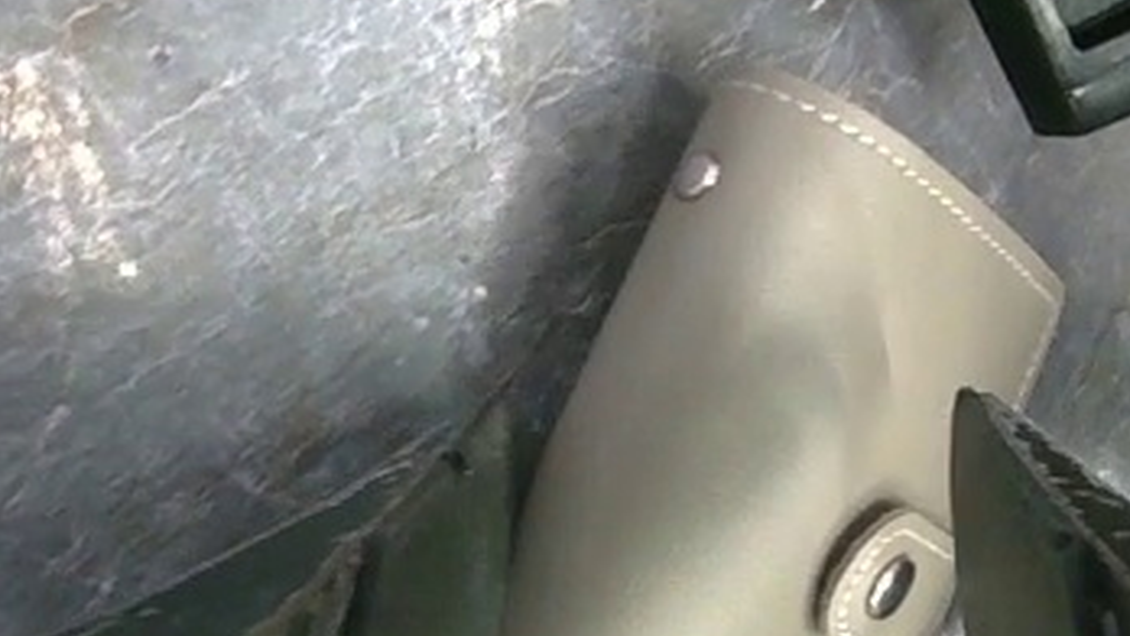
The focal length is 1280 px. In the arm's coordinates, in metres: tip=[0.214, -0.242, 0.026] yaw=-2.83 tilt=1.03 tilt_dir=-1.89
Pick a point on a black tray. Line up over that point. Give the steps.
Black tray: pixel (1115, 11)
Spot straight below the gripper: (717, 433)
Error right in the picture ~ 0.061 m
Error up in the picture ~ 0.052 m
Picture right, in the arm's axes = (cos(yaw), sin(yaw)) = (cos(-2.83), sin(-2.83)) = (-0.952, -0.307)
Picture up, in the arm's axes = (-sin(yaw), cos(yaw)) = (0.307, -0.952)
Move = error right * picture right + error up * picture up = 0.061 * (-0.952, -0.307) + 0.052 * (0.307, -0.952) = (-0.042, -0.068) m
Target = tip + move = (0.214, -0.242) + (-0.042, -0.068) = (0.172, -0.310) m
Distance to move = sqrt((-0.042)**2 + (-0.068)**2) = 0.080 m
Lined up already (within 0.02 m)? 0.080 >= 0.02, so no
